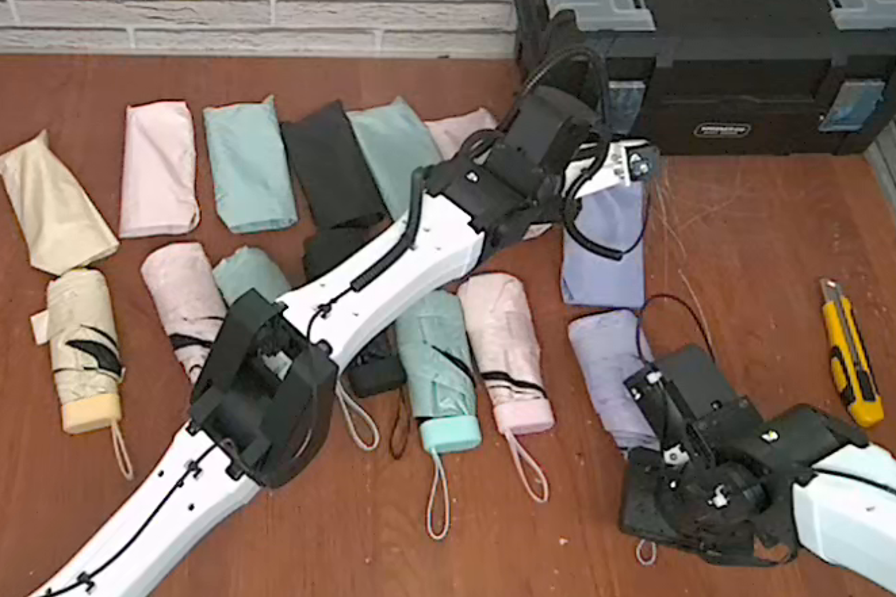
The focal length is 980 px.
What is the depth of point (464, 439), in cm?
90.3
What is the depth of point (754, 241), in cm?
107.0
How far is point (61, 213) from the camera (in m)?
1.044
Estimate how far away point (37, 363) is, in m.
0.961
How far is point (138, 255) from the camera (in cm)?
102.2
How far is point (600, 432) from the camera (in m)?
0.921
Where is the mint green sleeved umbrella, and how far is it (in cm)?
(247, 157), 111.7 cm
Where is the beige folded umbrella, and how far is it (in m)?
(76, 326), 0.947 m
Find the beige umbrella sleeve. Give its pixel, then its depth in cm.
(60, 225), 104.0 cm
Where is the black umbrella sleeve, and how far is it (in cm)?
(333, 178), 109.8 cm
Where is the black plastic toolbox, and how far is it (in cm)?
(774, 45), 102.0 cm
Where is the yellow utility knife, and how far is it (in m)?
(849, 360), 0.955 m
